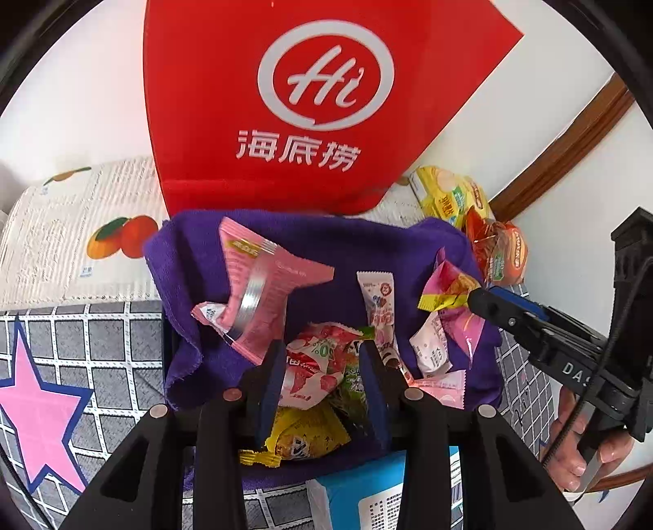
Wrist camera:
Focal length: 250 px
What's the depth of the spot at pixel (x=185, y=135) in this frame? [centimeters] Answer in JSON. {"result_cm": 13.3}
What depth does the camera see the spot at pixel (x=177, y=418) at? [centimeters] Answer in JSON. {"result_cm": 6.6}
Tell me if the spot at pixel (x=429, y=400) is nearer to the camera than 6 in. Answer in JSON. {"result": true}
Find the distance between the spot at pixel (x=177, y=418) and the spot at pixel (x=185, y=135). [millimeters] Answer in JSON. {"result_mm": 169}
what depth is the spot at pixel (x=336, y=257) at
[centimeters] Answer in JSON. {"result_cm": 23.8}
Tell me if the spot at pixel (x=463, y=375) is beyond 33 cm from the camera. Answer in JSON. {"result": false}
